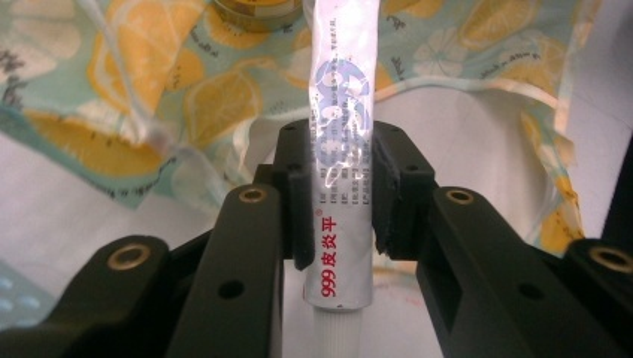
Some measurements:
Find a silver-white ointment tube. Give the pixel, then the depth in cm.
x=342, y=90, 8.7 cm

